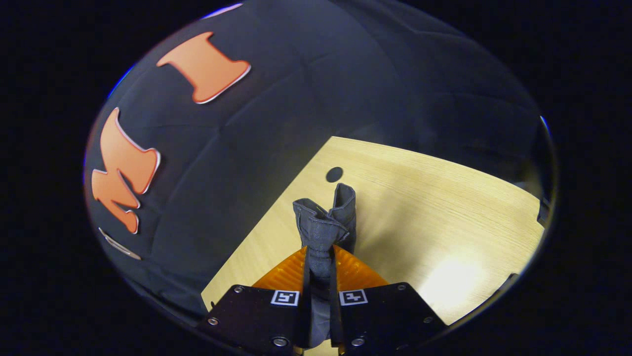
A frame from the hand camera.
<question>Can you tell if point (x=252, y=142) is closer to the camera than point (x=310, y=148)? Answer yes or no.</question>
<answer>yes</answer>
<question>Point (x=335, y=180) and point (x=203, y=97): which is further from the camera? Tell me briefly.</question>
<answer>That would be point (x=335, y=180).</answer>
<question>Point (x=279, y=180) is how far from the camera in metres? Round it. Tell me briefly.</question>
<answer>Estimated at 0.51 meters.</answer>
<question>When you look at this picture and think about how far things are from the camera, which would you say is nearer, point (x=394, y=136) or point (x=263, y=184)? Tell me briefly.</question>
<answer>The nearer one is point (x=263, y=184).</answer>
